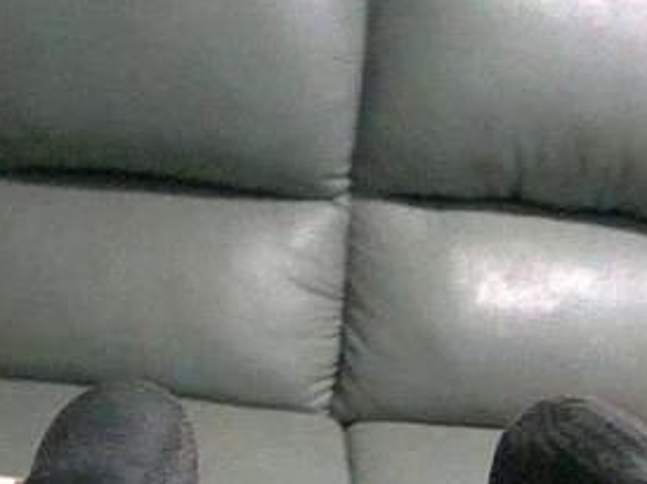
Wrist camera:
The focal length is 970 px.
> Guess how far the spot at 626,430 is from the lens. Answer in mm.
86 millimetres
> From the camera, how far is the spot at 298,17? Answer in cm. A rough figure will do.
106 centimetres
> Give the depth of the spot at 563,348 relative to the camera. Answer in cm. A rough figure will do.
105 centimetres
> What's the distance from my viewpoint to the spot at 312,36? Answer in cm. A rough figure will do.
107 centimetres
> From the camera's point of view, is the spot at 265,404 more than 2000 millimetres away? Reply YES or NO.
NO
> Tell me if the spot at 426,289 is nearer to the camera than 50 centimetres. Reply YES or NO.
NO
